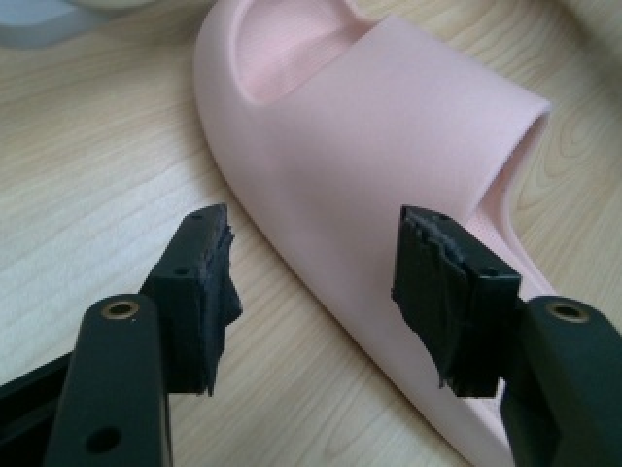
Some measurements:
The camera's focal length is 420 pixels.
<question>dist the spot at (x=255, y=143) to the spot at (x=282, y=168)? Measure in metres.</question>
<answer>0.014 metres</answer>
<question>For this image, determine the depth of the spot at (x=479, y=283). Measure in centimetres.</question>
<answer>7.6 centimetres</answer>
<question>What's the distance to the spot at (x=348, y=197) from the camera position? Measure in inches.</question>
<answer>5.8 inches</answer>
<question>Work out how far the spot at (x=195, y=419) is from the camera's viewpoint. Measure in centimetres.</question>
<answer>14.3 centimetres</answer>
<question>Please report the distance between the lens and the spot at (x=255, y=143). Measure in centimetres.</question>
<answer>15.7 centimetres</answer>
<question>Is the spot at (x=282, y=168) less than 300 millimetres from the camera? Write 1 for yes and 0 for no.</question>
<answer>1</answer>
